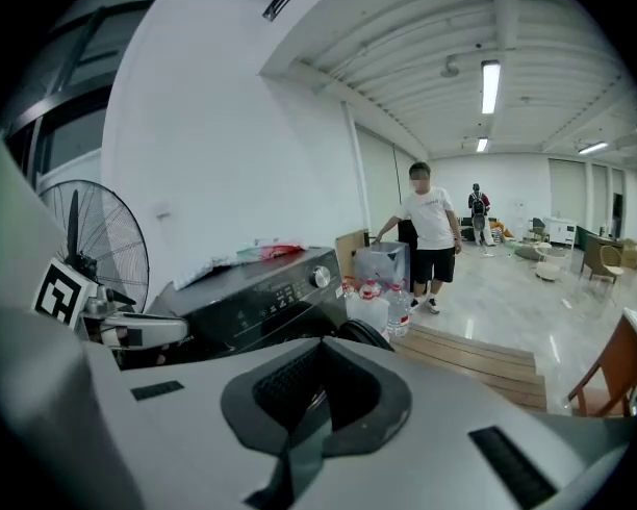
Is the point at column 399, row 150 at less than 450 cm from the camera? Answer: Yes.
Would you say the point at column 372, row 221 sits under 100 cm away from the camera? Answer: No.
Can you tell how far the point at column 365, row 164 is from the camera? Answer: I'd estimate 217 cm.
